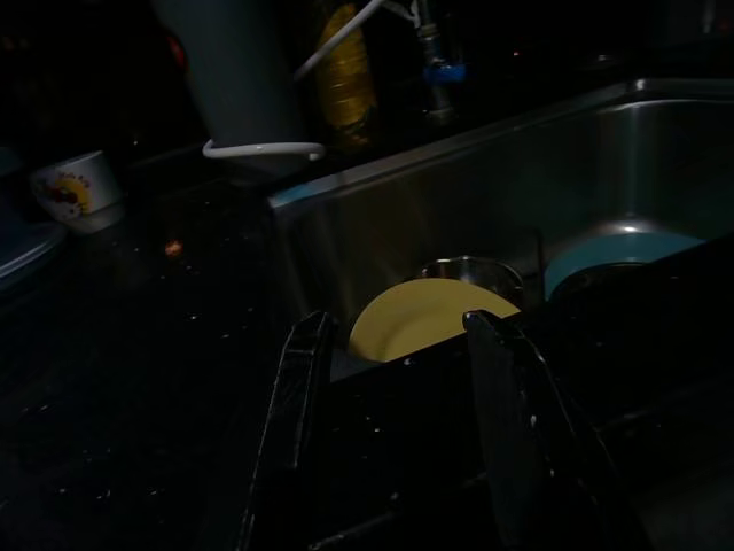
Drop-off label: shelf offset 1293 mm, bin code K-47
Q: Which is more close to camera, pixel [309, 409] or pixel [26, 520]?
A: pixel [309, 409]
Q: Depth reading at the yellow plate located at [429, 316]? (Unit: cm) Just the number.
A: 44.5
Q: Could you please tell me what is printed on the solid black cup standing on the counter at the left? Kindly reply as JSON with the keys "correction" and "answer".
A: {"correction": "The cup on the left is white, not solid black.", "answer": "It has a colourful design that includes yellow."}
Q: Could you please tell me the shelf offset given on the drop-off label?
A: The shelf offset on the label is 1293 mm.
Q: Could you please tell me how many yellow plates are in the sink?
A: There is one yellow plate in the sink.
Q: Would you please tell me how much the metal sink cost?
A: I'm sorry, but the photo can't show how much the sink cost.
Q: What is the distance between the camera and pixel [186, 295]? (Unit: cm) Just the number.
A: 33.2
